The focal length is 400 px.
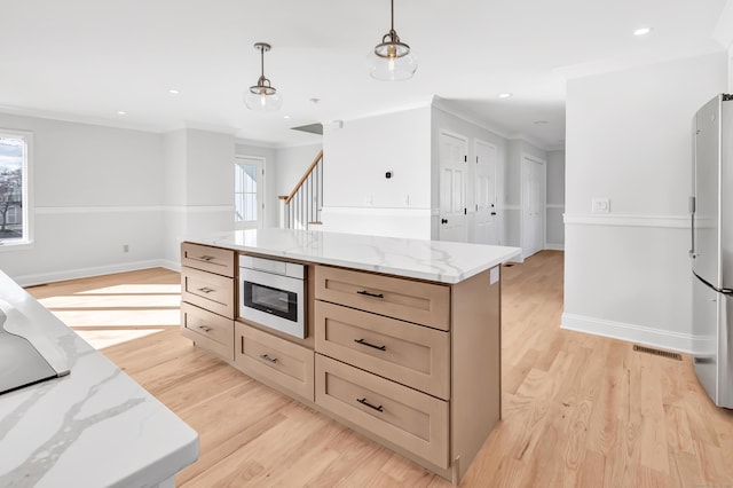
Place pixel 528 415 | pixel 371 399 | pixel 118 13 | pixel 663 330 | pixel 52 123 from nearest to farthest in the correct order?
pixel 371 399 → pixel 528 415 → pixel 118 13 → pixel 663 330 → pixel 52 123

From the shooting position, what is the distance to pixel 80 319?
3.81 meters

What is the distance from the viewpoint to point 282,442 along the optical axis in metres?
1.88

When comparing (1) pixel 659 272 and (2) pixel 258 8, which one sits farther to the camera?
(1) pixel 659 272

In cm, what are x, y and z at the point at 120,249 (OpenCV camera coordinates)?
(-374, 8, 612)

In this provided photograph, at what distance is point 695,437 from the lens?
1916 millimetres

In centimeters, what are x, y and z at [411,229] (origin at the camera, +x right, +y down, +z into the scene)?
(54, -17, 480)

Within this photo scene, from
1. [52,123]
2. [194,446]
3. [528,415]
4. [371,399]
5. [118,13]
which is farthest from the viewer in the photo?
[52,123]

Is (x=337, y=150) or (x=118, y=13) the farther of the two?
(x=337, y=150)

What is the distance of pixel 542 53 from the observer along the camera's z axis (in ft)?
10.4

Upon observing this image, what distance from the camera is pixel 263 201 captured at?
8438 mm

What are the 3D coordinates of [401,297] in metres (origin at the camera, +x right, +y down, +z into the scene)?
(0.14, 0.22, 1.63)

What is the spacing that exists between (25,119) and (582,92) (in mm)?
6373

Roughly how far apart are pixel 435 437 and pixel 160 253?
6.19m

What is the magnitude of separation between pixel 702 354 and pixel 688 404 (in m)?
0.35

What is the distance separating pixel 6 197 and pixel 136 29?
154 inches

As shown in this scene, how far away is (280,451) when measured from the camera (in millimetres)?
1816

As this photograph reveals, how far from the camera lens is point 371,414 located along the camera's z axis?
1.76 meters

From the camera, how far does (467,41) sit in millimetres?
2951

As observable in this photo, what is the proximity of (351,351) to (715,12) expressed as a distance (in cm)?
299

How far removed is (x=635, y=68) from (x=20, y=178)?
22.5 ft

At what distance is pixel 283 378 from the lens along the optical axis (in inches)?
84.6
